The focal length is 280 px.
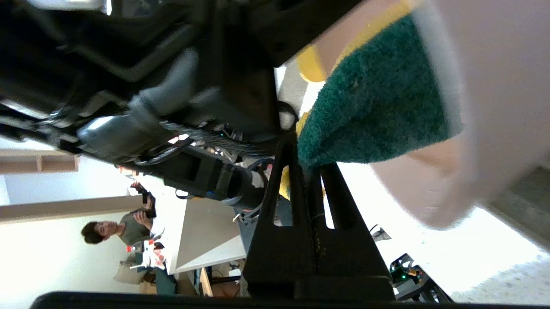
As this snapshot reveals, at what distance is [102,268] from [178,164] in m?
3.74

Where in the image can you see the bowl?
(507,77)

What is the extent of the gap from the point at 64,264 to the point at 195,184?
3.71m

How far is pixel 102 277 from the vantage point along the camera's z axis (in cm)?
334.3

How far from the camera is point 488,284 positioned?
0.25 metres

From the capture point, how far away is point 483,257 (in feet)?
0.83

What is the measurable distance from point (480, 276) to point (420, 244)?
0.200 ft

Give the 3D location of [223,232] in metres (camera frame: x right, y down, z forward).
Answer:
(-0.355, 0.521, 1.875)

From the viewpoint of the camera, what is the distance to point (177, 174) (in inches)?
17.40

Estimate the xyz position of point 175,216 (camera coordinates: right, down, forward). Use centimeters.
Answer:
(-53.1, 32.5, 146.4)

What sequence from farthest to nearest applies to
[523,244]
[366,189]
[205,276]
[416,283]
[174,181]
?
[205,276]
[416,283]
[174,181]
[366,189]
[523,244]

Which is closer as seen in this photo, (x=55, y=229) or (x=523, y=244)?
(x=523, y=244)

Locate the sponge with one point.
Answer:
(378,98)

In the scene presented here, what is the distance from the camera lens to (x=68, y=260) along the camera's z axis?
3.14 metres

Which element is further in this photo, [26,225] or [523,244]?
[26,225]

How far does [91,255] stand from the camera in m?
3.25

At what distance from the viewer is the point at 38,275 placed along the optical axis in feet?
9.89

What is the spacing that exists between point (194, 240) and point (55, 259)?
2.53m

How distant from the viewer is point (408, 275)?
39.25 inches
